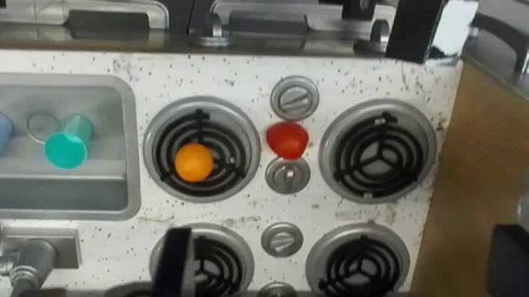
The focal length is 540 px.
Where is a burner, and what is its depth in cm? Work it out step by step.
Pixel: (378, 145)
Edge pixels: (320, 151), (434, 151)
Size in pixels = 434 − 320 = 114 px
Real size ≈ 12.9 cm
Distance from the camera = focal length × real size ÷ size in pixels = 540 × 12.9 ÷ 114 = 61.1 cm
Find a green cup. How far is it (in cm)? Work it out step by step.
Pixel: (68, 143)
Edge pixels: (57, 131), (87, 155)
Size in pixels = √((87 − 57)² + (155 − 131)²) = 38 px
Real size ≈ 4.2 cm
Distance from the camera = focal length × real size ÷ size in pixels = 540 × 4.2 ÷ 38 = 59.7 cm
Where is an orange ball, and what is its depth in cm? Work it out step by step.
Pixel: (194, 156)
Edge pixels: (174, 162), (212, 162)
Size in pixels = 212 − 174 = 38 px
Real size ≈ 4.2 cm
Distance from the camera = focal length × real size ÷ size in pixels = 540 × 4.2 ÷ 38 = 59.7 cm
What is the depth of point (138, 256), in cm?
70.7
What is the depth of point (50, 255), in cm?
67.7
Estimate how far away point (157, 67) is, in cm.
58.9
